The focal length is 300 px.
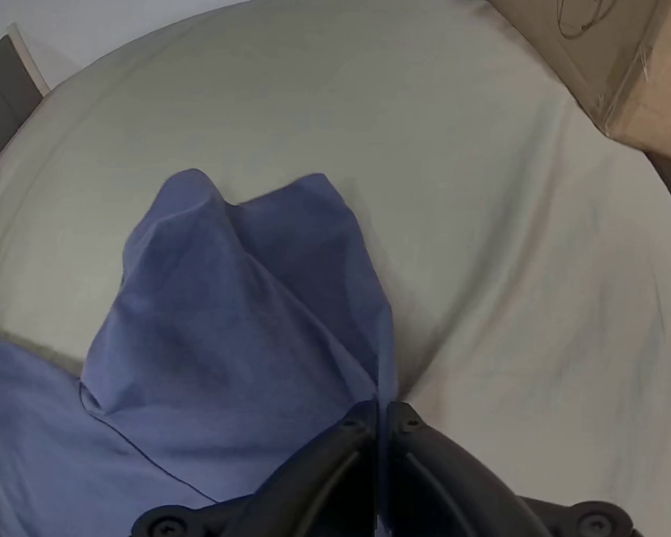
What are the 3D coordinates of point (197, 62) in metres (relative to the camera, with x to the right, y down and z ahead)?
(-0.200, -0.280, 0.332)

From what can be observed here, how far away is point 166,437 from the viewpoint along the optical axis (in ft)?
0.371

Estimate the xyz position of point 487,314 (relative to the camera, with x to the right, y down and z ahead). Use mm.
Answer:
(71, 22, 129)

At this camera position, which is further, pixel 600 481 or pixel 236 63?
pixel 236 63

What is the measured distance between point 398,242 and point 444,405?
0.084 m

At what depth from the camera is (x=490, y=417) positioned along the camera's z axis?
0.108m

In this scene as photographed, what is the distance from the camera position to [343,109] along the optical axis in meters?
0.221

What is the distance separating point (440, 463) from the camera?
61 mm

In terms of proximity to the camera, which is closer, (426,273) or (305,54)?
(426,273)

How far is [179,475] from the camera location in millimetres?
107

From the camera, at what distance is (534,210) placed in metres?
0.154

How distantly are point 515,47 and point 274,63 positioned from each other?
1.045 ft

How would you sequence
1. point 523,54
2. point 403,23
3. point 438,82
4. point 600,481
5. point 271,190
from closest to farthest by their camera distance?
1. point 600,481
2. point 271,190
3. point 438,82
4. point 523,54
5. point 403,23

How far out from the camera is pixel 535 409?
105mm

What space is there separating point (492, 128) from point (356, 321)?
0.606ft

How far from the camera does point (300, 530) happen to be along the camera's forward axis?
4.5cm

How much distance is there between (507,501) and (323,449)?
1.91 inches

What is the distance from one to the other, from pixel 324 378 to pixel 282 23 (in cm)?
50.4

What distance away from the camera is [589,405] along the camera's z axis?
0.100 m

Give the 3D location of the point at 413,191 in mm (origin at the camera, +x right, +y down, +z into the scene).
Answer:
(45, -46, 171)

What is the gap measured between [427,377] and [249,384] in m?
0.076

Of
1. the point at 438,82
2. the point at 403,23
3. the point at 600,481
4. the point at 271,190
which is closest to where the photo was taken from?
the point at 600,481

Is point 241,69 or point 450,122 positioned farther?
point 241,69
